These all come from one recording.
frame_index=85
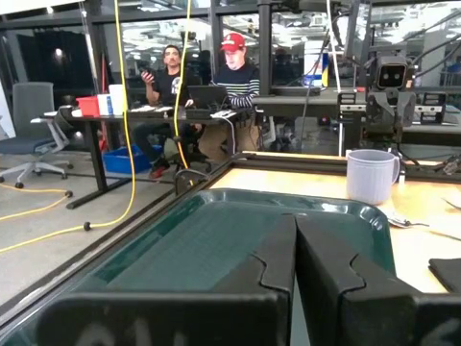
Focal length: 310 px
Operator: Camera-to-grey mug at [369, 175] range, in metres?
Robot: 0.55 meters
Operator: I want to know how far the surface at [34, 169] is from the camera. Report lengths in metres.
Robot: 3.55 meters
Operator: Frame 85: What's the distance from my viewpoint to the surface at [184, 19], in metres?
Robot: 3.56 meters
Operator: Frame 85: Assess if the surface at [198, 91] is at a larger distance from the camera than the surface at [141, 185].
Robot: No
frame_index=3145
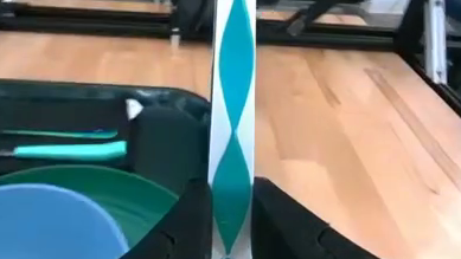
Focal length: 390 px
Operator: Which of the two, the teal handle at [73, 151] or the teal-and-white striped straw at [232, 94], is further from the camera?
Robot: The teal handle
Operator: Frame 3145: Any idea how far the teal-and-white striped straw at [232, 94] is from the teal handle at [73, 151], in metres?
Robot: 0.33 meters
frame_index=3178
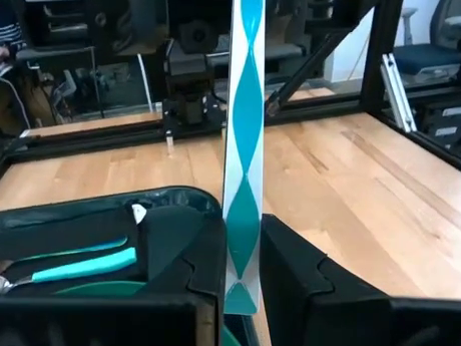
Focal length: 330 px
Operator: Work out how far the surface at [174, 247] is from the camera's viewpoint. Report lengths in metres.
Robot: 0.37 meters
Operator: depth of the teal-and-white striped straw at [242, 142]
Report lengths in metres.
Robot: 0.10 meters
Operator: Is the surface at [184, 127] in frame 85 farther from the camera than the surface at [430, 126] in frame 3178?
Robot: Yes
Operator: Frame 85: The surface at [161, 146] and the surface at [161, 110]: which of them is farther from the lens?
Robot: The surface at [161, 146]
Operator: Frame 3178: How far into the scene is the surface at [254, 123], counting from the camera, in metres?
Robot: 0.10 meters
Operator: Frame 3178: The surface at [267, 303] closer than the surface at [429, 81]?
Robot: Yes
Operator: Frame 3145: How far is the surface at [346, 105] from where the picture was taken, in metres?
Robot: 0.56 meters
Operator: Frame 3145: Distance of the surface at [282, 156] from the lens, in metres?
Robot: 0.45 meters
